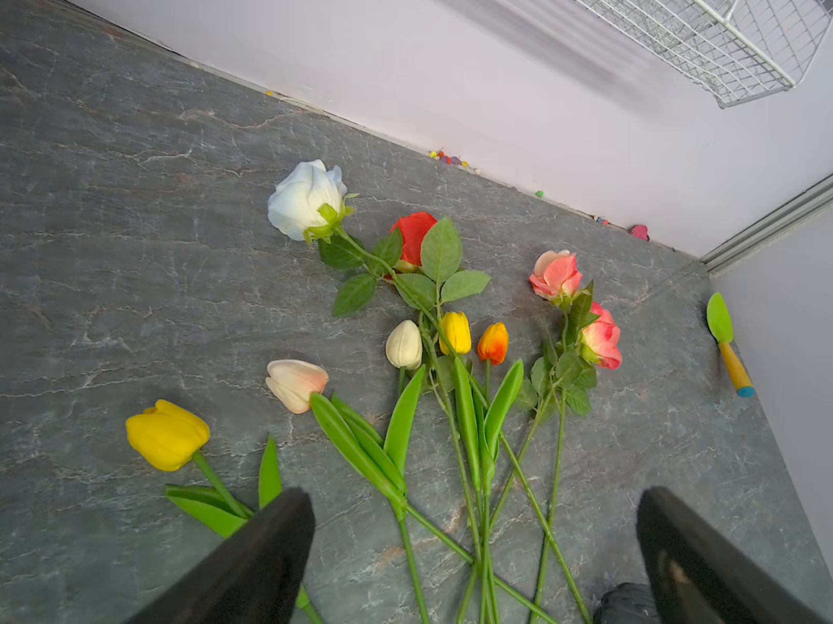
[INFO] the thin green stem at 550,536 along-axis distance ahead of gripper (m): 0.147
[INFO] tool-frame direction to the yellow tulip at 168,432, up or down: down
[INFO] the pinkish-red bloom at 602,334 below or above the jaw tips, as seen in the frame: above
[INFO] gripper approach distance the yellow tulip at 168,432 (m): 0.111
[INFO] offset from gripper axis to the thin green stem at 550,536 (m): 0.078 to the right / 0.250 down
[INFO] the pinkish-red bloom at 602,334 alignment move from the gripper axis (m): 0.168 to the right / 0.140 down
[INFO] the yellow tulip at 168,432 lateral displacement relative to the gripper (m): 0.201 to the left
